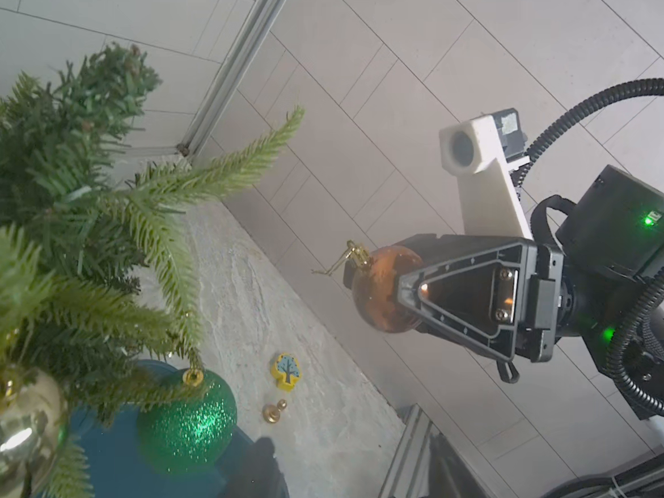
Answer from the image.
Roughly how far is the point at (40, 419) from the point at (118, 248) in the actual scene? -> 75 mm.
In terms of depth, which comes first from the camera: the point at (418, 106) or the point at (480, 329)? -> The point at (480, 329).
Is the point at (40, 419) out past 300 mm from the camera? -> No.
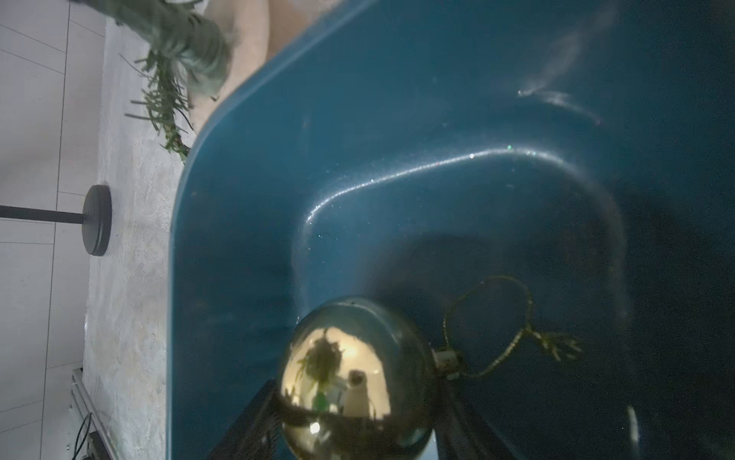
Roughly how far is the point at (323, 232) from the point at (629, 316) in the actual scene? -> 120 mm.
In terms of depth, which comes first from the camera: the point at (657, 400) or the point at (323, 232)? -> The point at (657, 400).
Is the point at (621, 240) out past 30 mm from the camera? -> Yes.
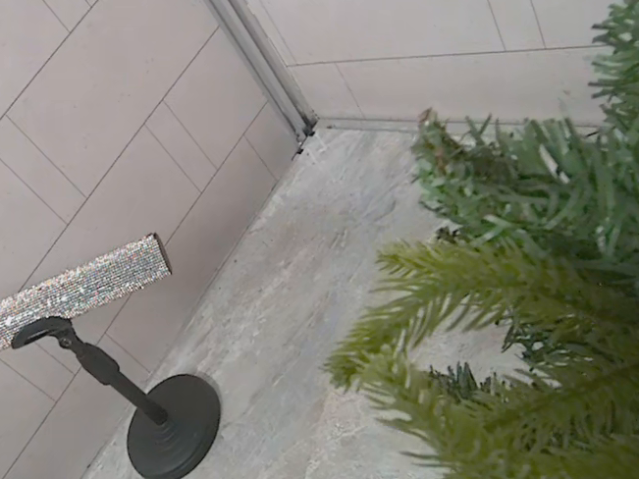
Roughly how far is the point at (524, 274) from the point at (31, 79) in the actual scene? -> 622 mm.
In terms of depth, which comes first from the camera: the point at (336, 418) or the point at (353, 31)? -> The point at (336, 418).
Is the point at (31, 79) out past 470 mm from the camera? -> Yes.
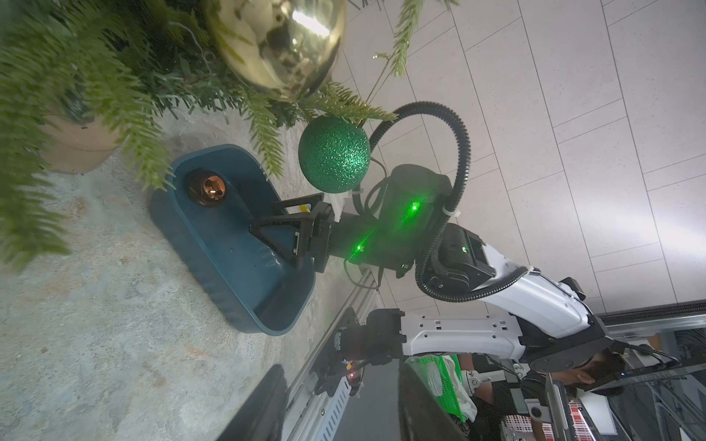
Roughly how far is the point at (335, 113) from the point at (427, 158) in the actual scene? -> 562 mm.
In terms of depth, which comes first from the camera: the point at (335, 113) or the point at (427, 158)? -> The point at (335, 113).
Is the point at (480, 47) out past 800 mm from the camera? -> No.
